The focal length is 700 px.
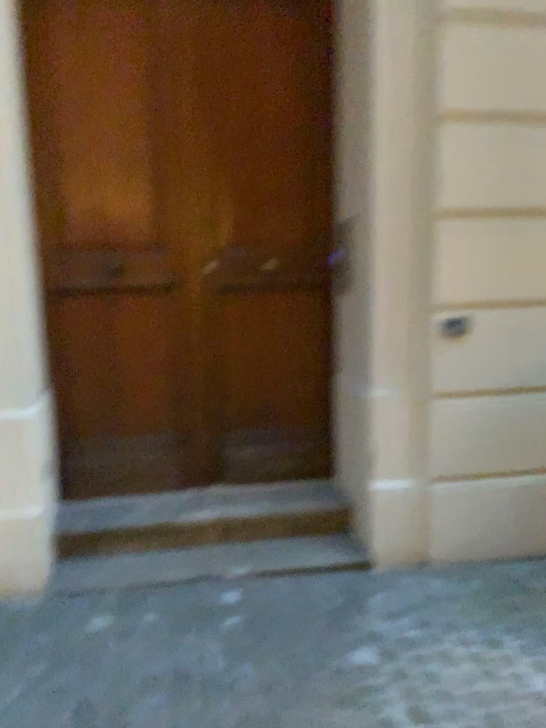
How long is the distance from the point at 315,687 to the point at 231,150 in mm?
2320

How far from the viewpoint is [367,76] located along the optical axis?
2852mm

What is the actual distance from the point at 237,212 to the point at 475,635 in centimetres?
209

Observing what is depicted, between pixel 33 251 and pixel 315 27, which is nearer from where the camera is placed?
pixel 33 251

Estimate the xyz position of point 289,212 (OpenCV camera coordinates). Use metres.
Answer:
(0.08, -0.73, 3.37)

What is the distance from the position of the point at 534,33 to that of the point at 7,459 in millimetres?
2684

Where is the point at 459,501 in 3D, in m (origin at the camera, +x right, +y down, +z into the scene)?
(0.83, 0.61, 3.09)

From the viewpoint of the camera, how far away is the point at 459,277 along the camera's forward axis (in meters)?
2.94

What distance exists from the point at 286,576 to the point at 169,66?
231 cm

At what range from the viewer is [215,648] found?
2.39m

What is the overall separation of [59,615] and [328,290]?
190 cm

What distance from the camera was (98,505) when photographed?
124 inches

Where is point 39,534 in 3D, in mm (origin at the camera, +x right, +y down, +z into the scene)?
(-939, 686, 2785)

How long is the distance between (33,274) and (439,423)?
5.90 feet

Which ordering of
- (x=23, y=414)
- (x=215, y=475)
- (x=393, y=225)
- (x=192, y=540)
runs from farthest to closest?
1. (x=215, y=475)
2. (x=192, y=540)
3. (x=393, y=225)
4. (x=23, y=414)

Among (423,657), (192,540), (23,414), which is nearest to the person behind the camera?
(423,657)

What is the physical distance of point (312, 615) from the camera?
2.62 metres

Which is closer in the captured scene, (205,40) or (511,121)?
(511,121)

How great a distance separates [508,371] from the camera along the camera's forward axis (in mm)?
3035

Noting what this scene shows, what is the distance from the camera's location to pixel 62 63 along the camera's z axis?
308 cm

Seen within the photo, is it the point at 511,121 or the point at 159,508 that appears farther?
the point at 159,508

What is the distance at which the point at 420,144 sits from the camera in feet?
9.42

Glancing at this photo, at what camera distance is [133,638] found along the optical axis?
2440mm
